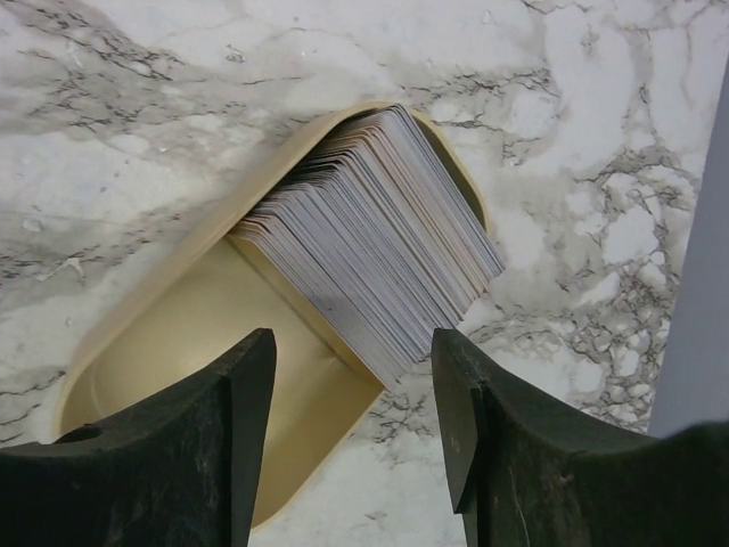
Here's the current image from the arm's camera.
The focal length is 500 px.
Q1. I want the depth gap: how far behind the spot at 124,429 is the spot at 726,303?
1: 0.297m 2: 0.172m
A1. 1

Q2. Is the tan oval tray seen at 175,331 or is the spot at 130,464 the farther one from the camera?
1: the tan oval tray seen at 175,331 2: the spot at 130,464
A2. 1

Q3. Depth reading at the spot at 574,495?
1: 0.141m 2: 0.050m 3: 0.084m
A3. 2

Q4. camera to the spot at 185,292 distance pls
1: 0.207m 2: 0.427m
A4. 1

